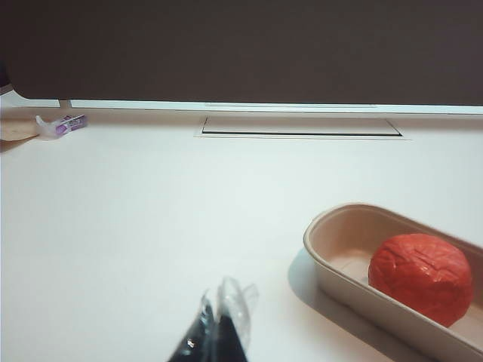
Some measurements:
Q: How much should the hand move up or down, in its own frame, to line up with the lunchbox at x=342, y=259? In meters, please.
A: You'd move 0.155 m down.
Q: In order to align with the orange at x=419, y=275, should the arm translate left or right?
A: Right!
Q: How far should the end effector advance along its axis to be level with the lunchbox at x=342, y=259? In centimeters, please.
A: Something like 19.9 cm.
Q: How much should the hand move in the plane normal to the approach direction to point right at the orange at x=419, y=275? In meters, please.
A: It's 0.127 m right and 0.093 m down in the gripper's frame.
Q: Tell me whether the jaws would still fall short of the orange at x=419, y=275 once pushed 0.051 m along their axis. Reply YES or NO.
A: YES
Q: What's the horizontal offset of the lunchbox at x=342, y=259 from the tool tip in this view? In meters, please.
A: Just about 0.101 m right.
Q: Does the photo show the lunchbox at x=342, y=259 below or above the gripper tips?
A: The lunchbox at x=342, y=259 appears above the gripper tips in the photo.
